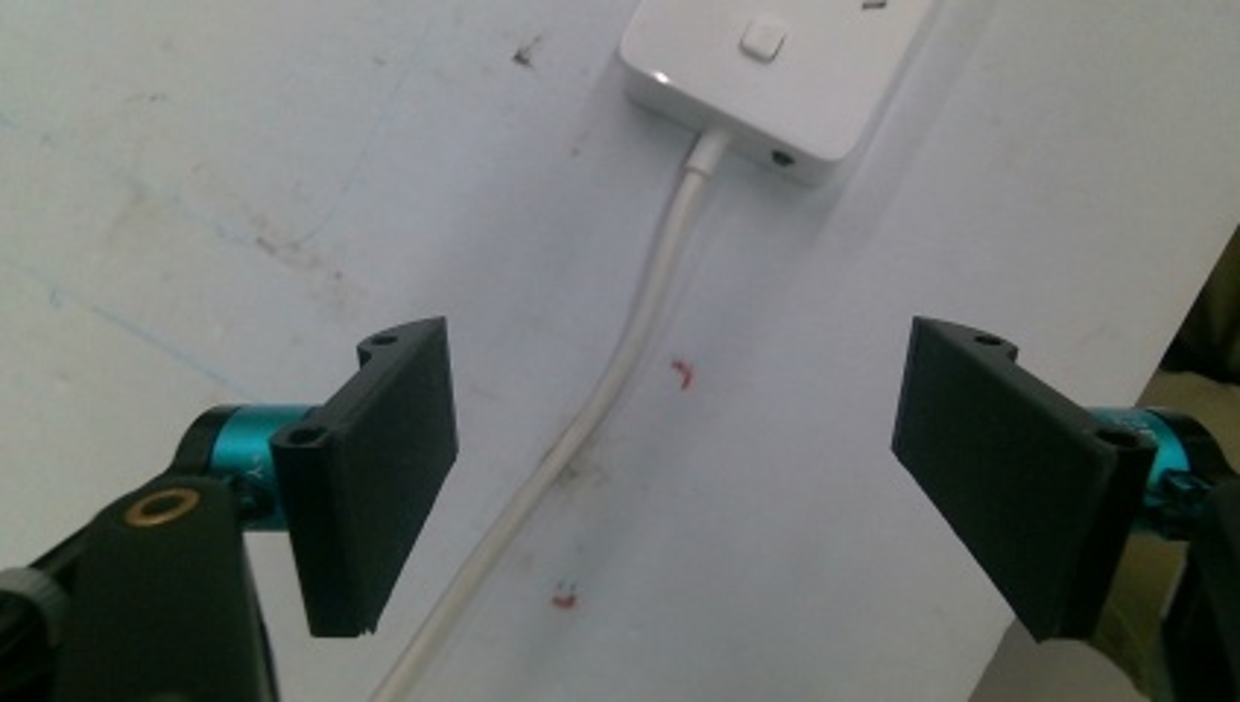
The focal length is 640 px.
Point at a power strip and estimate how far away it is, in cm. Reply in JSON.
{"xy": [767, 68], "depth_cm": 20.8}
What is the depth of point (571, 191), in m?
0.242
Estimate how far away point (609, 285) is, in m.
0.240
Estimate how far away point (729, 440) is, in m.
0.235
